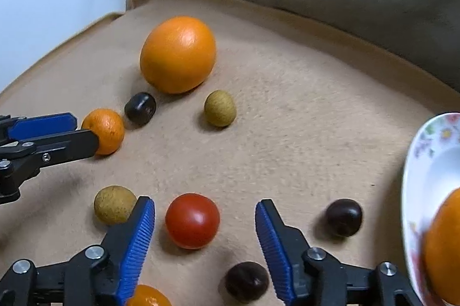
**Question:** Is the orange at (178, 53) or the red tomato at (192, 215) bigger in real life?
1: the red tomato
2: the orange
**Answer:** 2

**Question:** On the image's horizontal axis, does the red tomato at (192, 215) fall left or right of the small yellow-green fruit at (114, 202)?
1: left
2: right
**Answer:** 2

**Question:** If the dark round fruit at (247, 280) were picked up and set down at the small yellow-green fruit at (114, 202), which way would it have moved across the image: left or right?
1: left
2: right
**Answer:** 1

**Question:** If the orange at (178, 53) is the reference, is the dark round fruit at (247, 280) farther from the camera or closer?
1: closer
2: farther
**Answer:** 1

**Question:** If the orange at (178, 53) marks the destination, how far should the red tomato at (192, 215) travel left/right, up/down and forward/back as the camera sees it?
1: 1.3 cm left, 10.8 cm up, 5.7 cm forward
2: 1.3 cm left, 10.8 cm down, 5.7 cm forward
**Answer:** 1

